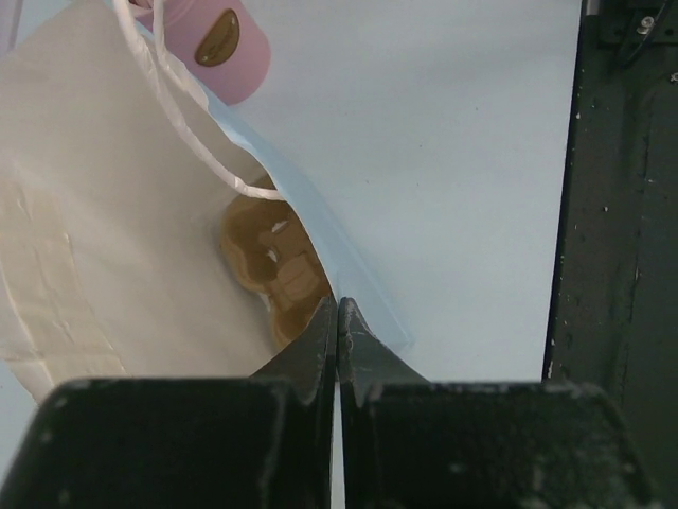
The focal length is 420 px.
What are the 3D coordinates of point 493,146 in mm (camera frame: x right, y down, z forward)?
(146, -108, 401)

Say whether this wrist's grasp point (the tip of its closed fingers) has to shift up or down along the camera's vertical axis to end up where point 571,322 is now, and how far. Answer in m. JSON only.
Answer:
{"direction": "down", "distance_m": 0.041}

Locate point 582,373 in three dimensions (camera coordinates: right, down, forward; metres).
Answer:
(0.213, 0.103, 0.365)

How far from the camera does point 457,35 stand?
16.47 inches

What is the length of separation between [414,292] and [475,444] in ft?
1.250

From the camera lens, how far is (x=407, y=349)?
403 mm

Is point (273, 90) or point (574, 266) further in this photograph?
point (273, 90)

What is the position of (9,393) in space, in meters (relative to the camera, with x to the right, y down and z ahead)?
(-0.414, 0.169, 0.508)

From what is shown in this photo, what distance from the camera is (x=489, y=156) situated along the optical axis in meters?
0.401

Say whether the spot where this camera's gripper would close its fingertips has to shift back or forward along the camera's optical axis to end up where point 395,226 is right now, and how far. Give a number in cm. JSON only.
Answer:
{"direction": "forward", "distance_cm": 26.7}

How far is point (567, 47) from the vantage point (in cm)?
39.3

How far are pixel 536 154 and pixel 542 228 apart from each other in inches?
2.81

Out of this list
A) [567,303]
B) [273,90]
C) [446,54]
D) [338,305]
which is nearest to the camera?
[338,305]

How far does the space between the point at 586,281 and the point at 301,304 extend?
10.16 inches

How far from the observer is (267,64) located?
45.9cm

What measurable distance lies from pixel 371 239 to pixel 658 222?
25.5 cm

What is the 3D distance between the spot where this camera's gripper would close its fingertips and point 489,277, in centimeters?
28.1

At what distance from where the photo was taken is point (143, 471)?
3.0 centimetres

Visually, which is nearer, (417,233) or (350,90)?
(417,233)

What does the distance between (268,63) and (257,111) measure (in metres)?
0.056

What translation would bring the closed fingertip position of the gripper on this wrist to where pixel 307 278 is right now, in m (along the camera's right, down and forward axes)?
(-0.030, 0.001, 0.223)

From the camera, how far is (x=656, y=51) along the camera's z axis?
1.219ft

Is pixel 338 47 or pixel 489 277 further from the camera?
pixel 338 47

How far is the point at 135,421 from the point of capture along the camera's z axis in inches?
1.28

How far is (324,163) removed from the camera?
1.441ft

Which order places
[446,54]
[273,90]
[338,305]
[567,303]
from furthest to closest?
[273,90], [446,54], [567,303], [338,305]

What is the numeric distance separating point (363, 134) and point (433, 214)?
11.2cm
